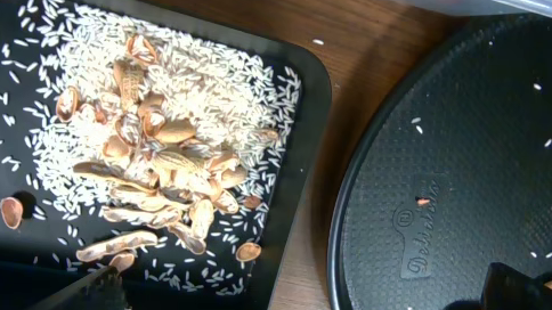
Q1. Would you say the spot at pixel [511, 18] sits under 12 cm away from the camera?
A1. no

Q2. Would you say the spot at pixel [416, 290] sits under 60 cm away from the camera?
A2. yes

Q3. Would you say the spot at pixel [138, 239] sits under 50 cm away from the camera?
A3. yes

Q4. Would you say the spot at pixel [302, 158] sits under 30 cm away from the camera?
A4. yes

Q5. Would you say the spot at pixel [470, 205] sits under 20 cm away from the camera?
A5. no

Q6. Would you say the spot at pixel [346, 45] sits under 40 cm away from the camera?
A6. yes

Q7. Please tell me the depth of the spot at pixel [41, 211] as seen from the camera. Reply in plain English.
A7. The distance from the camera to the spot at pixel [41, 211] is 24.0 cm.

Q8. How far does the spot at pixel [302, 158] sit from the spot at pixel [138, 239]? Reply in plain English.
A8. Taking depth into account, the spot at pixel [138, 239] and the spot at pixel [302, 158] are 12.1 cm apart.

